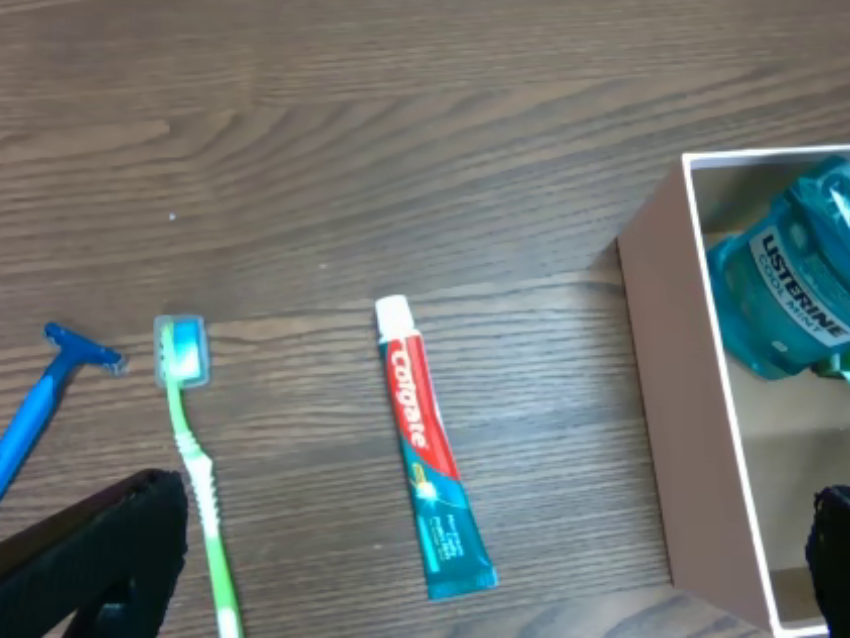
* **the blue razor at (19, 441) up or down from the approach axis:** Down
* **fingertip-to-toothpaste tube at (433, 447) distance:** 222 millimeters
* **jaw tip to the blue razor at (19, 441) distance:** 305 millimeters
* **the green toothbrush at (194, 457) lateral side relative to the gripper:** Left
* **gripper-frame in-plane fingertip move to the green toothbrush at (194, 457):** Left 143 millimeters, then down 143 millimeters
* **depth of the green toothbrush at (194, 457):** 313 millimeters
